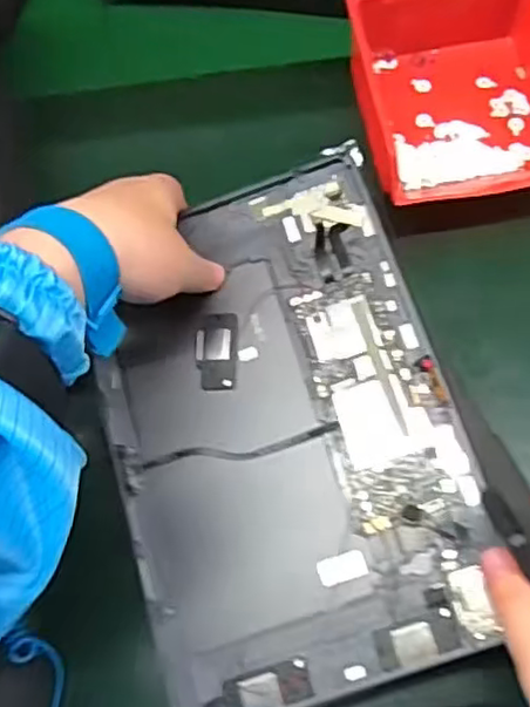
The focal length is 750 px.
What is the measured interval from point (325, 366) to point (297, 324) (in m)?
0.027

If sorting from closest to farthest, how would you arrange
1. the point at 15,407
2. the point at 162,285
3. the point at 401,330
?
the point at 15,407 → the point at 162,285 → the point at 401,330

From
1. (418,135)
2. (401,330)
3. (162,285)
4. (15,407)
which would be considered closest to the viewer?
(15,407)

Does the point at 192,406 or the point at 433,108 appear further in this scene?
the point at 433,108

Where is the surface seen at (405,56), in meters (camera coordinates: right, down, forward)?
(0.091, -0.191, 0.478)

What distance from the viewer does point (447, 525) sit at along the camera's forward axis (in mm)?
341

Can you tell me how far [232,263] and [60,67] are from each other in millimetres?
212

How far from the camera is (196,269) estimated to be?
36.8 cm

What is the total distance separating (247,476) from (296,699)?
10.2 centimetres

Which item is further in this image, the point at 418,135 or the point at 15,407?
the point at 418,135

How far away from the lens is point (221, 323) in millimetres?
398

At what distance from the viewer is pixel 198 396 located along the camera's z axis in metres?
0.388

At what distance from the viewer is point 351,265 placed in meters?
0.391

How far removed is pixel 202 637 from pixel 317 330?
0.156m

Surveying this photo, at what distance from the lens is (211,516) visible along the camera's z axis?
37.1 cm

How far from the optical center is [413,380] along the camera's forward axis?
0.366 meters

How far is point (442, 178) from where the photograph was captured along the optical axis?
450mm

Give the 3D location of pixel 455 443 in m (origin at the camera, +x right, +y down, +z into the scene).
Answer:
(0.090, 0.043, 0.353)

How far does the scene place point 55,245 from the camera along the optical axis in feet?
0.978

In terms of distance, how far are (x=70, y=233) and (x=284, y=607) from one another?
0.633 feet

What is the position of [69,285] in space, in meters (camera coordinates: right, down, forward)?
(-0.075, -0.026, 0.295)

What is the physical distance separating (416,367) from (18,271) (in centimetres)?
18.9
